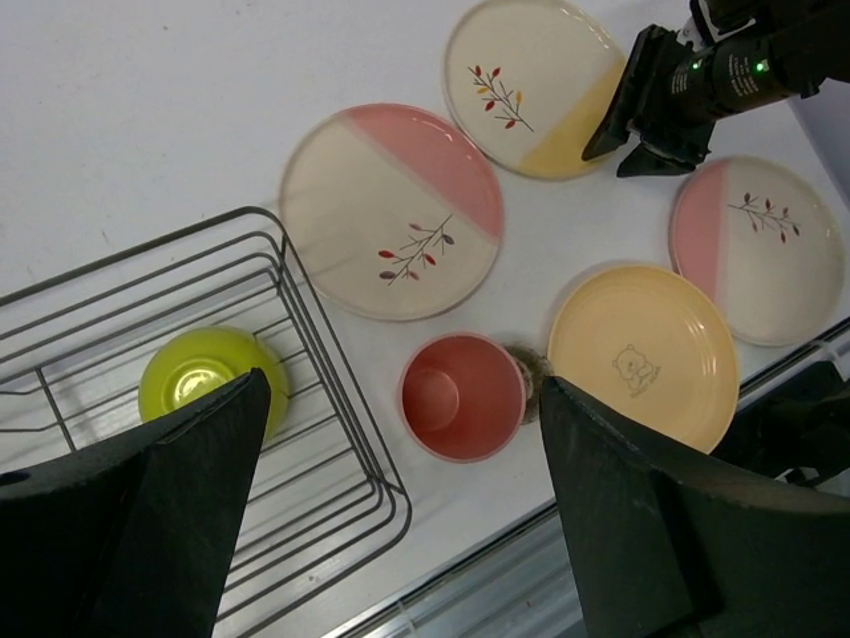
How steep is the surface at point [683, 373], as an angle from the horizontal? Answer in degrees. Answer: 7
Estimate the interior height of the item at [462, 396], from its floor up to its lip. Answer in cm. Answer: 11.7
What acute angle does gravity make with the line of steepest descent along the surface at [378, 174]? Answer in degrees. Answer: 90
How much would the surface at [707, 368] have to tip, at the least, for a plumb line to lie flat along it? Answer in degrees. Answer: 60
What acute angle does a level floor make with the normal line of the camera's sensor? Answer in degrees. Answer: 76
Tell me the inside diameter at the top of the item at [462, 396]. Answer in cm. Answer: 7.8
